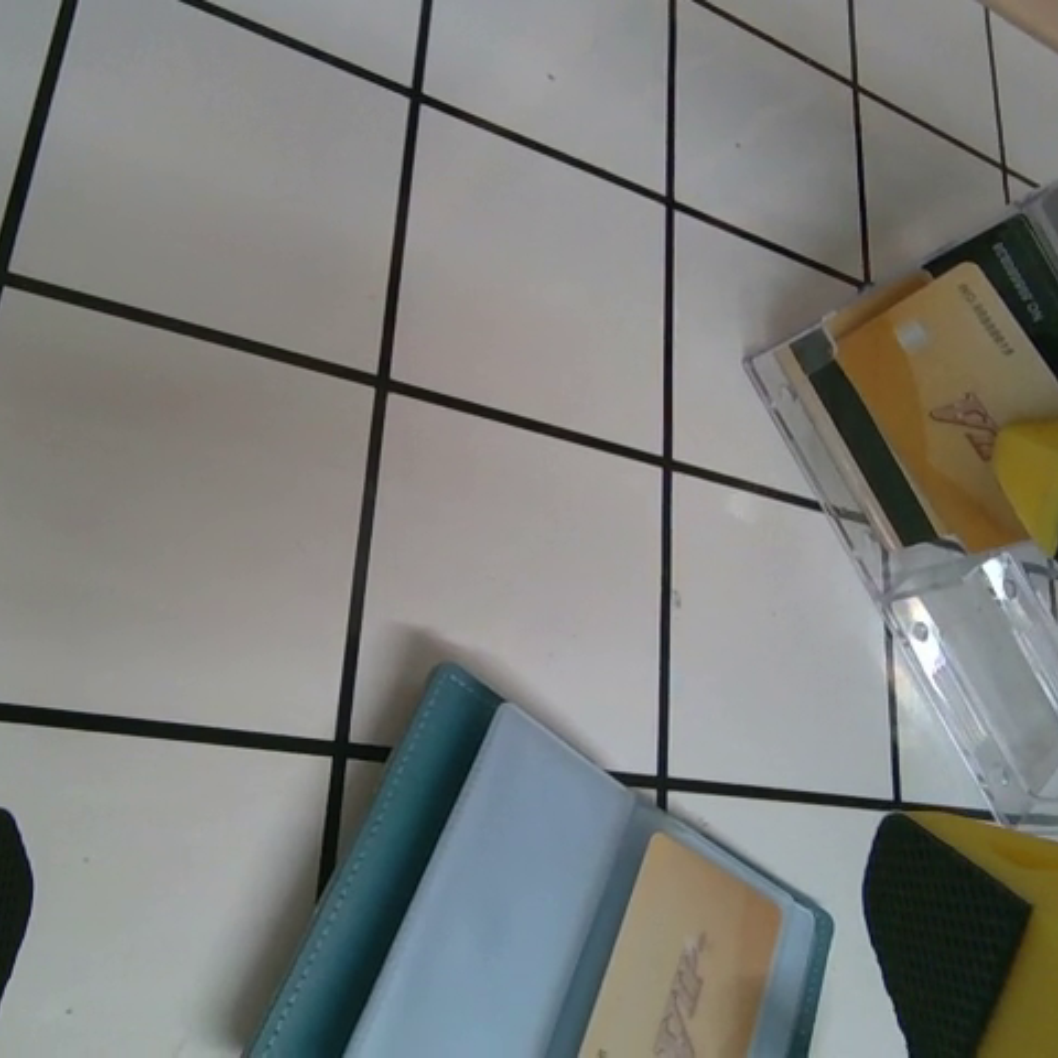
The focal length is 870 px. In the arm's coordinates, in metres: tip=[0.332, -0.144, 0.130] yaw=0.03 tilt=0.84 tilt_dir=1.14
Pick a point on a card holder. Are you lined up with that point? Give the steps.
Card holder: at (486, 926)
Spot straight below the gripper: (204, 810)
Offset right in the picture ≈ 0.065 m
Offset up in the picture ≈ -0.027 m
Picture right, in the arm's axes = (cos(yaw), sin(yaw)) = (cos(0.03), sin(0.03)) = (1.000, 0.030)
Picture up, in the arm's axes = (-sin(yaw), cos(yaw)) = (-0.030, 1.000)
Move = offset right * picture right + offset up * picture up = 0.065 * (1.000, 0.030) + (-0.027) * (-0.030, 1.000) = (0.066, -0.025) m
Target = tip + move = (0.332, -0.144) + (0.066, -0.025) = (0.398, -0.169) m
Distance to move = sqrt(0.066^2 + (-0.025)^2) = 0.071 m
Lined up (within 0.02 m)? 0.071 >= 0.02, so no
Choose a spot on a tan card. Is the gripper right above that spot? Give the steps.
Tan card: at (693, 970)
Spot straight below the gripper: (204, 810)
Offset right in the picture ≈ 0.130 m
Offset up in the picture ≈ -0.043 m
Picture right, in the arm's axes = (cos(yaw), sin(yaw)) = (cos(0.03), sin(0.03)) = (1.000, 0.030)
Picture up, in the arm's axes = (-sin(yaw), cos(yaw)) = (-0.030, 1.000)
Move = offset right * picture right + offset up * picture up = 0.130 * (1.000, 0.030) + (-0.043) * (-0.030, 1.000) = (0.131, -0.039) m
Target = tip + move = (0.332, -0.144) + (0.131, -0.039) = (0.463, -0.183) m
Distance to move = sqrt(0.131^2 + (-0.039)^2) = 0.137 m
Lined up (within 0.02 m)? 0.137 >= 0.02, so no
